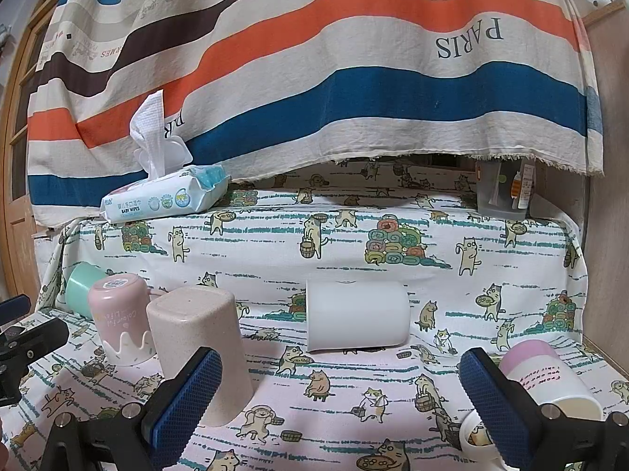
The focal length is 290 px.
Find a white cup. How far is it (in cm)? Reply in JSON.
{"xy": [347, 314], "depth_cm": 29.0}
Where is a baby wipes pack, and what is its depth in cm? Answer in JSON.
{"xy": [191, 190], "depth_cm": 34.7}
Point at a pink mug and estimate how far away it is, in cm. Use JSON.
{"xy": [119, 300], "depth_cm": 24.2}
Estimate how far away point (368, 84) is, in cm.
27.8
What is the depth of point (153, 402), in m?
0.067
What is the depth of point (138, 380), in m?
0.237
